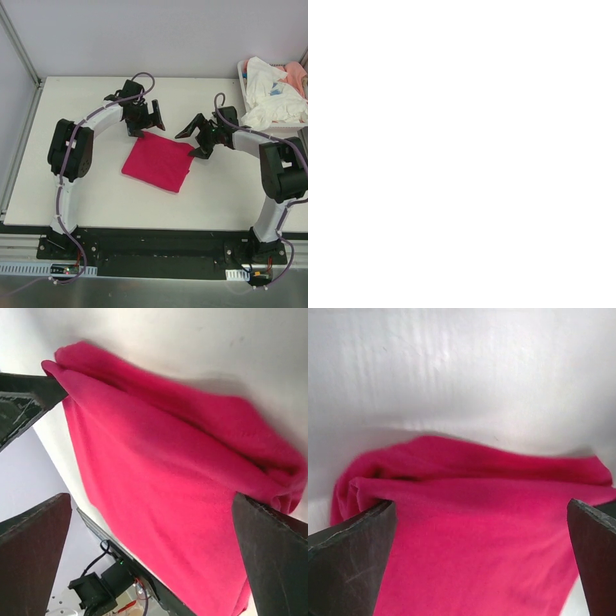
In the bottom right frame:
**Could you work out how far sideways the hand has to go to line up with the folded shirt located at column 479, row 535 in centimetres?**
Left: 0.3 cm.

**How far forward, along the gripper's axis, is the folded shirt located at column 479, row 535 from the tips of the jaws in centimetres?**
1.8 cm.

